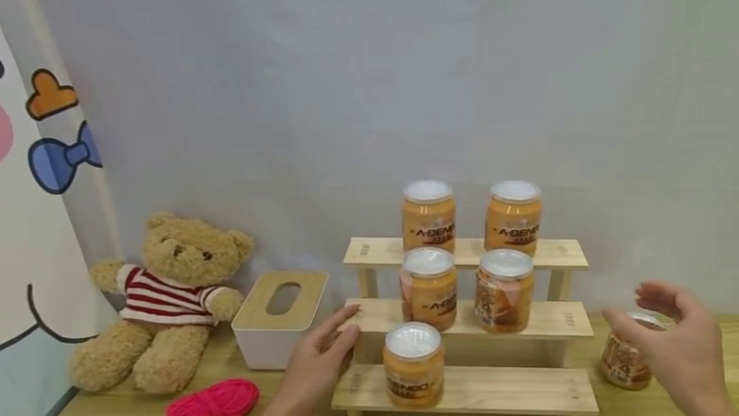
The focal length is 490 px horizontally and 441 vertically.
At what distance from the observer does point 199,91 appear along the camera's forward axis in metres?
0.704

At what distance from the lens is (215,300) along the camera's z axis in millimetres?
701

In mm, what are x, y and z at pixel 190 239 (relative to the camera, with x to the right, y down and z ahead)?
(-244, 50, 709)

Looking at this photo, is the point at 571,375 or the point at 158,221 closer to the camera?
the point at 571,375

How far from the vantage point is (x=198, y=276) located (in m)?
0.704

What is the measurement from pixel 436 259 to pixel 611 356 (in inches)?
10.84

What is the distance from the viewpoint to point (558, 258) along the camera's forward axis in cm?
57.4

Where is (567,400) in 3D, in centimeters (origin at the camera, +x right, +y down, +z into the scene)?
(21.9, 23.5, 50.0)

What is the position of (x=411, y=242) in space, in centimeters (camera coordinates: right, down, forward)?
(5.1, 4.6, 58.5)

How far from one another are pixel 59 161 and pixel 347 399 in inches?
19.71

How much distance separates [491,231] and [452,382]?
0.658 ft

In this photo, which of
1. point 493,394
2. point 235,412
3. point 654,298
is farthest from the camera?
point 235,412

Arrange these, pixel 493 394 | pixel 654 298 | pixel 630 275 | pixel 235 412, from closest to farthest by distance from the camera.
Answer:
pixel 654 298 < pixel 493 394 < pixel 235 412 < pixel 630 275

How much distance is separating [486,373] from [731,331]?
417 mm

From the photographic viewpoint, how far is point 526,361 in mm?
650

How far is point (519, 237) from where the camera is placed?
21.72 inches

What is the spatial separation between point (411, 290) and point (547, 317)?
0.175 meters

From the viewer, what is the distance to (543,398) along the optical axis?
1.659 feet

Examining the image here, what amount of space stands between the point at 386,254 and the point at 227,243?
0.805ft

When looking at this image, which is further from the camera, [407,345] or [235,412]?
[235,412]

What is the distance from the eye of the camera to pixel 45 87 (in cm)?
67.6

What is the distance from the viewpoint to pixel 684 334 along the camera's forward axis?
1.265 feet

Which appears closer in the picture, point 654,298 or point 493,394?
point 654,298
